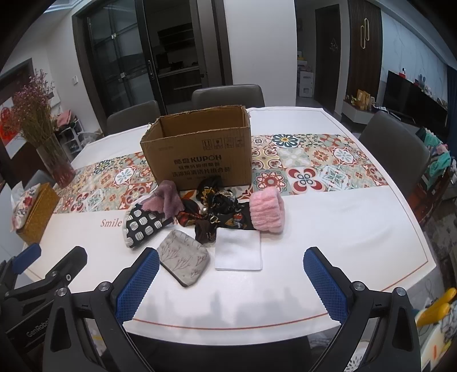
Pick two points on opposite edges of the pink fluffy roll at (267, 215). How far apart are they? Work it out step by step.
Real size ≈ 8.2 cm
Edge pixels: (264, 188), (269, 232)
Size in the image = sqrt((269 - 264)^2 + (232 - 188)^2) = 44 px
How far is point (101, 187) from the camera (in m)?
0.500
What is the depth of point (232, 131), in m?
0.320
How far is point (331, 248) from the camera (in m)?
0.295
